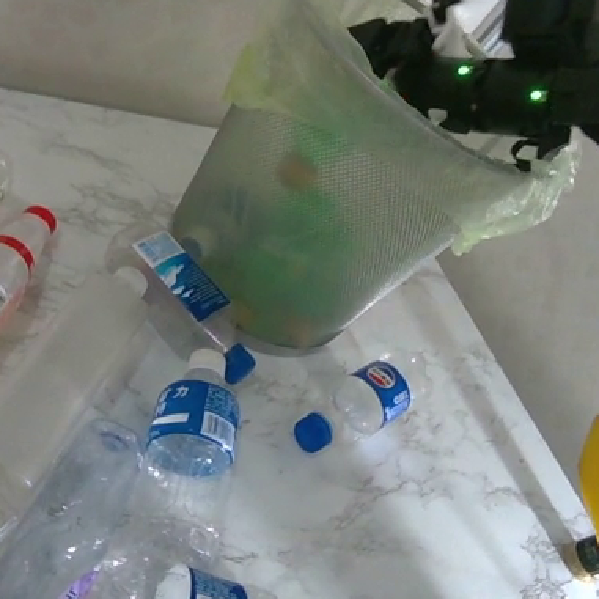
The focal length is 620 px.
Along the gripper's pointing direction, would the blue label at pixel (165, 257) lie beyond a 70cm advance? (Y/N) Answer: N
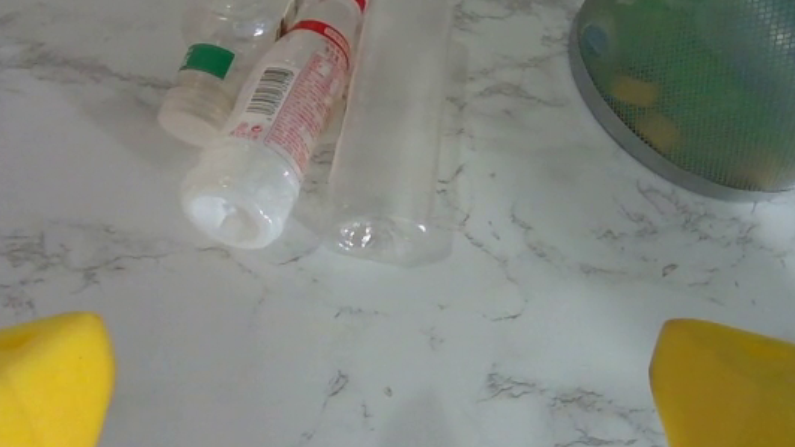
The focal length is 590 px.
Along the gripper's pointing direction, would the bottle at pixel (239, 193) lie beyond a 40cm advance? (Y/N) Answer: N
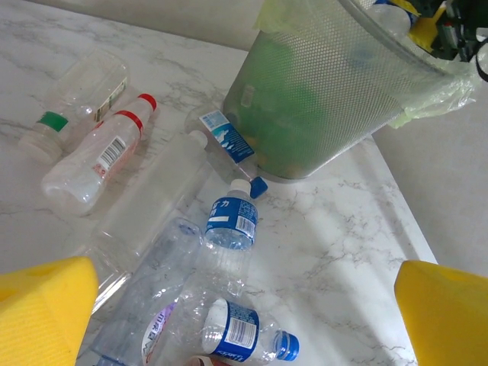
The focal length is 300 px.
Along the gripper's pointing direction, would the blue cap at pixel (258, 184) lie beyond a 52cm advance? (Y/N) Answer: N
